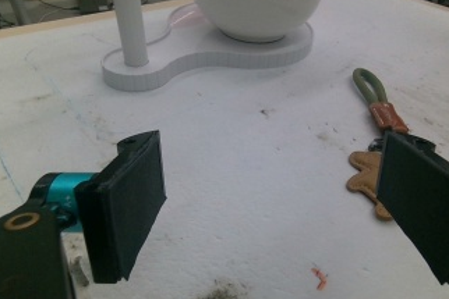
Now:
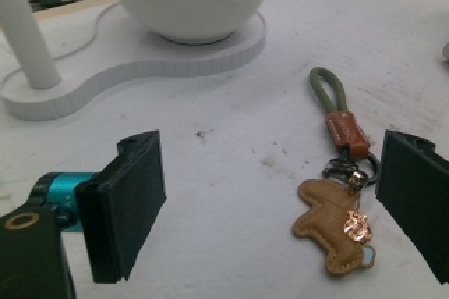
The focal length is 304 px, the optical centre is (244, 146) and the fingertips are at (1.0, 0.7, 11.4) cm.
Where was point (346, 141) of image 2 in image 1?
[389, 124]
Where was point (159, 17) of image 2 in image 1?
[230, 15]
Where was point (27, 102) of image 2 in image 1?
[126, 74]
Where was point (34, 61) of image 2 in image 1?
[133, 43]
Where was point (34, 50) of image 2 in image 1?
[135, 34]
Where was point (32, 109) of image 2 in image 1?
[129, 81]
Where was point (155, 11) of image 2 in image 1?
[229, 11]
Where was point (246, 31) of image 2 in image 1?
[295, 36]
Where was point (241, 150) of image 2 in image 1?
[299, 126]
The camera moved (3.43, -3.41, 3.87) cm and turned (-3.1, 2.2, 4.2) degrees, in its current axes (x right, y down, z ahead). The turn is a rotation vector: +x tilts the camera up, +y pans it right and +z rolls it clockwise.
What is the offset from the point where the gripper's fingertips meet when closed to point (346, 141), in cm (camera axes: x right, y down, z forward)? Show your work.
Same point in image 1: (389, 124)
Lens distortion: small
Corrected for the turn = (389, 124) rotated by (3.1, -2.2, -4.2) degrees = (373, 98)
Disparity in y = 98 - 141 = -43 px
Pixels from centre = 98 - 146 = -48 px
Depth = (focal length * move down - pixels from centre * move ahead) / disparity = (304 * (-3.41) - (-48) * 3.87) / (-43) = (-1036.64 - (-185.76)) / (-43) = -850.88 / (-43) = 19.8 cm
Right of the camera = (x - centre x) * depth / focal length = (346 - 244) * 19.8 / 304 = 6.6 cm
Down from the camera = (y - centre y) * depth / focal length = (141 - 146) * 19.8 / 304 = -0.3 cm
From the fingertips = (right, down, depth) - fingertips = (6.6, -0.3, 19.8) - (1.0, 0.7, 11.4) = (5.6, -1.0, 8.4) cm
Between the fingers? no
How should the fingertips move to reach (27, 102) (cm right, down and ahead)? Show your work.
Same point in image 1: (126, 74)
Lens distortion: small
Corrected for the turn = (126, 74) rotated by (3.1, -2.2, -4.2) degrees = (105, 65)
Disparity in x = 105 - 27 = 78 px
Pixels from centre = 105 - 244 = -139 px
Depth = (focal length * move right - pixels from centre * move ahead) / disparity = (304 * 3.43 - (-139) * 3.87) / 78 = (1042.72 - (-537.93)) / 78 = 1580.65 / 78 = 20.3 cm
Right of the camera: about -14.7 cm
Down from the camera: about -3.0 cm
From the fingertips = (right, down, depth) - fingertips = (-14.7, -3.0, 20.3) - (1.0, 0.7, 11.4) = (-15.7, -3.7, 8.9) cm
Between the fingers? no
